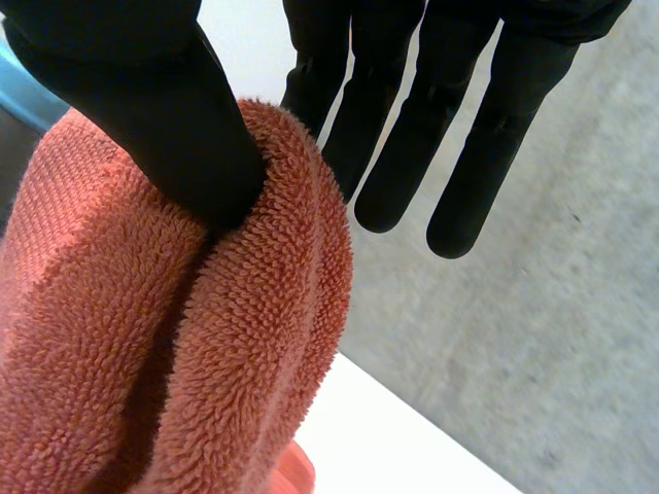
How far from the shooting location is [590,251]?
2.001 ft

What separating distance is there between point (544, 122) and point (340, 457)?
0.597m

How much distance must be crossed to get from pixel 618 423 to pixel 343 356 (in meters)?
0.455

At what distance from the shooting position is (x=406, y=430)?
66.7 centimetres

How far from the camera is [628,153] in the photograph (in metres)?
0.588

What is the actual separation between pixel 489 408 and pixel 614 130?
48.0 centimetres

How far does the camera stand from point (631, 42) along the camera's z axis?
0.591 meters

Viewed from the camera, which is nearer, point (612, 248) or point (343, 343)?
point (612, 248)

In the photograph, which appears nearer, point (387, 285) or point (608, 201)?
point (608, 201)

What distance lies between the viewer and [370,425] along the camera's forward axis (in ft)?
2.096

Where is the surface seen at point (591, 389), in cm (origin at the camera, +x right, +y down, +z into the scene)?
(39.8, 21.9, 60.2)

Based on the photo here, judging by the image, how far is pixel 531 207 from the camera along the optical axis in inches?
25.91

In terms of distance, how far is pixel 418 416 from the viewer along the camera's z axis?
28.32 inches

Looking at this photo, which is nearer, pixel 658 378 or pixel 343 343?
pixel 658 378

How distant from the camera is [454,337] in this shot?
2.360 ft

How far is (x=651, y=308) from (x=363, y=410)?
0.449 m

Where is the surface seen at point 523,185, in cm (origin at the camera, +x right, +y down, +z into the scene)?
(32.6, -9.6, 66.6)

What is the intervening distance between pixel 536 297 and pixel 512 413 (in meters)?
0.194

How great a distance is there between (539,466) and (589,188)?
0.442 metres

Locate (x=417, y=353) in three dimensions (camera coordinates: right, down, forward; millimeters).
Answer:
(171, 205, 756)

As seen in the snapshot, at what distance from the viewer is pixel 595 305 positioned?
1.981 feet
